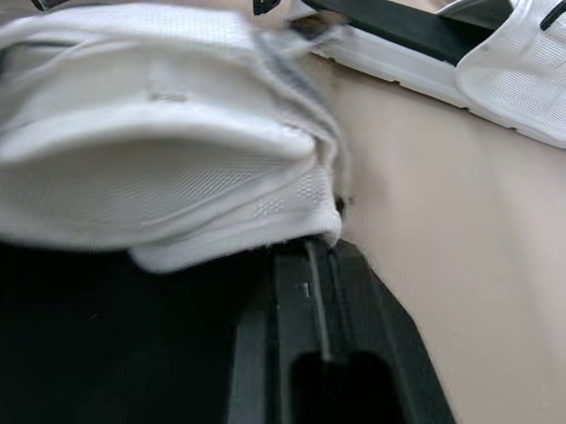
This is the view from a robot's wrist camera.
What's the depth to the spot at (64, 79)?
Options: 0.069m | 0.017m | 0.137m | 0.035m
0.069m
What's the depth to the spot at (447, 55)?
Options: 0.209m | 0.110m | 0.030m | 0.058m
0.209m
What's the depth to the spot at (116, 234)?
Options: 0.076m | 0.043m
0.076m
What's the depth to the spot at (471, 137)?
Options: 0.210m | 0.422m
0.210m
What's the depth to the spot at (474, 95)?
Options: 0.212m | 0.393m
0.212m
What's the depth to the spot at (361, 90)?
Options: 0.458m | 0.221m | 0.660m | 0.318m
0.221m
